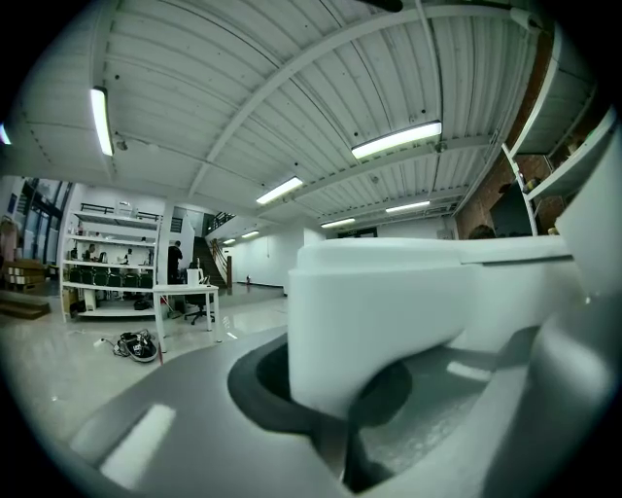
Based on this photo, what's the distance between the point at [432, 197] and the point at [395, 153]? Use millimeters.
2198 millimeters.

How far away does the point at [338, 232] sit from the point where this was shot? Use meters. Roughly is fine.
5.56 meters.

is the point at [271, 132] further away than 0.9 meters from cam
Yes.

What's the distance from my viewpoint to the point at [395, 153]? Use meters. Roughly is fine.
2.09 meters.

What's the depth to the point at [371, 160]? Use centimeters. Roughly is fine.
234 centimeters.

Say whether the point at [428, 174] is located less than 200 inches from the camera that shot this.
Yes.

